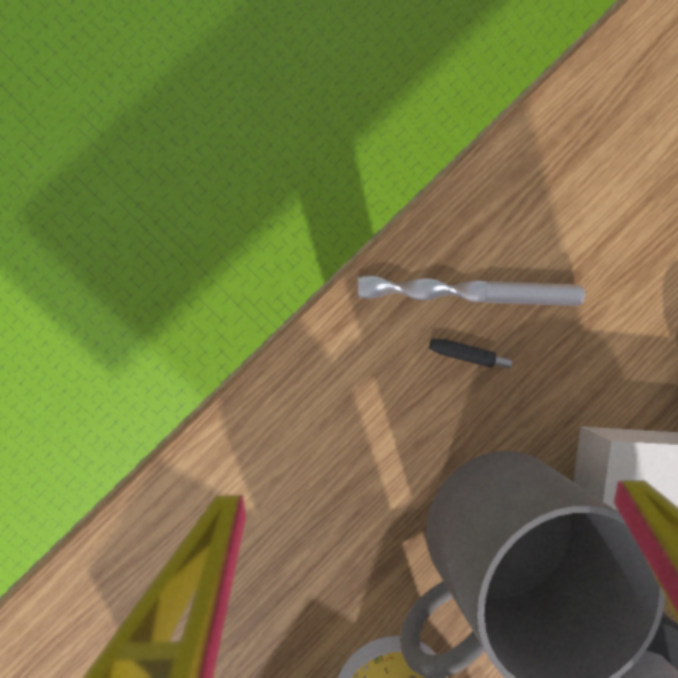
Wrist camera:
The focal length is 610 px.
<question>the drill bit less than 10 cm from the end effector fingertips
(Y/N)</question>
<answer>N</answer>
<question>Do I correct left or right to get aligned with the block?</question>
<answer>right</answer>
<question>what in-plane offset gets the end effector aligned with the mug in the wrist cam view</question>
<answer>10.0 cm to the right, 22.2 cm down</answer>
<question>How much farther forward along the gripper's axis is the block than the fingertips?</question>
<answer>about 18.8 cm</answer>
<question>Depth of the mug from the viewer?</question>
<answer>about 36.1 cm</answer>
